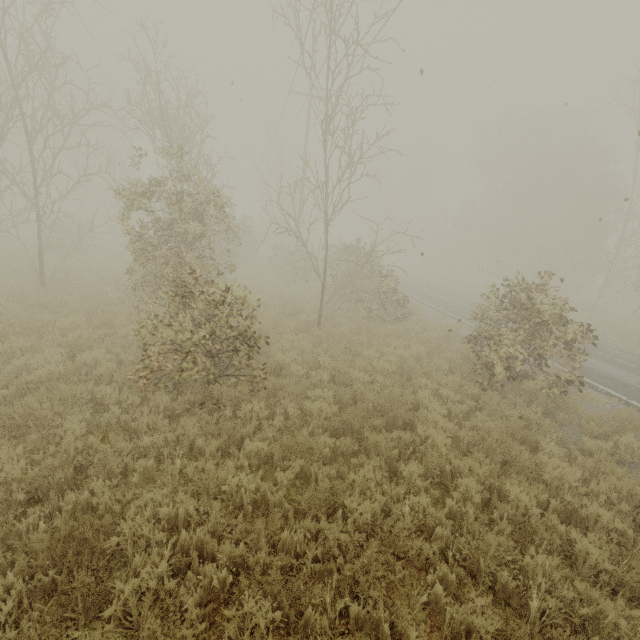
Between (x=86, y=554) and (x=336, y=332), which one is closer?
(x=86, y=554)

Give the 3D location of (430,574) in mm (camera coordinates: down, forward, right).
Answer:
(3152, 3963, 1368)

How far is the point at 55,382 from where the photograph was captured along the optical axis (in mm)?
6508

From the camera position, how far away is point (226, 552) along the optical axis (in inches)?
141

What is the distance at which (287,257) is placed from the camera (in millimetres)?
24281

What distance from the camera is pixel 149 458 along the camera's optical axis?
16.2 feet

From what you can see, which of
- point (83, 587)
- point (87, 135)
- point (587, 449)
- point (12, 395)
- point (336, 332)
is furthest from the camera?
point (87, 135)

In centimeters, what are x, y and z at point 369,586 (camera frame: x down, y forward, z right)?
(301, 361, 56)

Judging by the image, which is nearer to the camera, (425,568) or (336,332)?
(425,568)

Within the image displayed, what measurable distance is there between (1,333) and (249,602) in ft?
27.7

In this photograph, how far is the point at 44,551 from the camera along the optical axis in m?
3.28

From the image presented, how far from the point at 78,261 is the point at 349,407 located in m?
17.0

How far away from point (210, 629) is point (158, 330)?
4.68 meters

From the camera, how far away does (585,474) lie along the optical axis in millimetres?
5887

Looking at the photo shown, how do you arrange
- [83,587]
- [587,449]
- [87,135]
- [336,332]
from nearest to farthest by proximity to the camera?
[83,587], [587,449], [336,332], [87,135]

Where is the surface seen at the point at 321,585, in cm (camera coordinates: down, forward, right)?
(307, 370, 2)

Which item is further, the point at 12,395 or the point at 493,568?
the point at 12,395

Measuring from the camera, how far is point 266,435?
19.3 ft

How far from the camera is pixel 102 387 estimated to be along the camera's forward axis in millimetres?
6398

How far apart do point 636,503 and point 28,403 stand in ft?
32.2

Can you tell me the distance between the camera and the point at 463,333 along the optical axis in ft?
48.3
